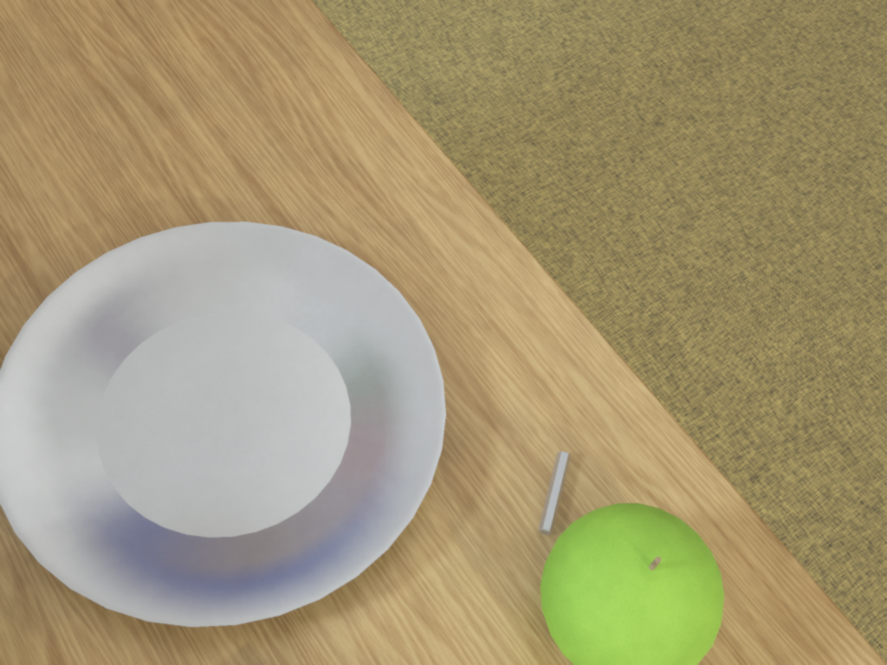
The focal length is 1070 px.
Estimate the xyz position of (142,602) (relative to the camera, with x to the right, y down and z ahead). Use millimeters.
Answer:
(-132, 118, 469)

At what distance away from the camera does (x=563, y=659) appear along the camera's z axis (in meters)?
0.491

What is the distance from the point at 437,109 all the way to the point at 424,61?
9.3 cm

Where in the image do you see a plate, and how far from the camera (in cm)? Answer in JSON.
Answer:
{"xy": [217, 423], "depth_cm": 53.2}

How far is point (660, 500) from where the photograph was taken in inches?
21.08

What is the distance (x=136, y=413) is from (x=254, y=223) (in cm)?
11.9

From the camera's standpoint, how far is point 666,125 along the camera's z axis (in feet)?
4.950

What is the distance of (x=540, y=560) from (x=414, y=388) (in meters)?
0.105

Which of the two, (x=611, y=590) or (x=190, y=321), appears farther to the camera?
(x=190, y=321)

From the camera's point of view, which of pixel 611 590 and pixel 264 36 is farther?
pixel 264 36

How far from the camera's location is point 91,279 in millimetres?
551

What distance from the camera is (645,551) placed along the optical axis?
0.444 meters

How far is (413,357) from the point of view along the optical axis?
1.788ft

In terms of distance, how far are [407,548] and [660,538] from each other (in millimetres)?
126

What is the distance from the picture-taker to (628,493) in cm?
53.6

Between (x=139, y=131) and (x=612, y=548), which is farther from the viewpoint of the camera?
(x=139, y=131)

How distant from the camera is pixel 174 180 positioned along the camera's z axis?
0.611 m

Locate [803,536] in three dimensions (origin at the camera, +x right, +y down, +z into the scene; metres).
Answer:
(0.406, 0.230, 1.209)
